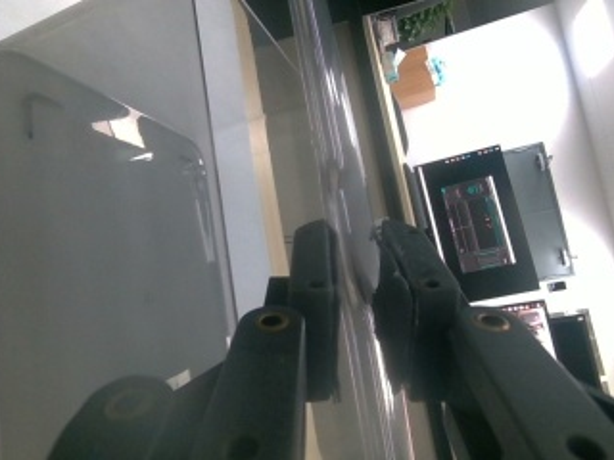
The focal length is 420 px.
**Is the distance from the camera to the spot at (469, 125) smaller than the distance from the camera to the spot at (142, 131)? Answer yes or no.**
no

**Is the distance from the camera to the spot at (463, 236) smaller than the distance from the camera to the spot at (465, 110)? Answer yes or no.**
yes

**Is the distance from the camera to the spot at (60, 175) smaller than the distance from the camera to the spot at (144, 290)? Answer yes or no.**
yes

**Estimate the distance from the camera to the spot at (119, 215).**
Maybe 22.1cm.

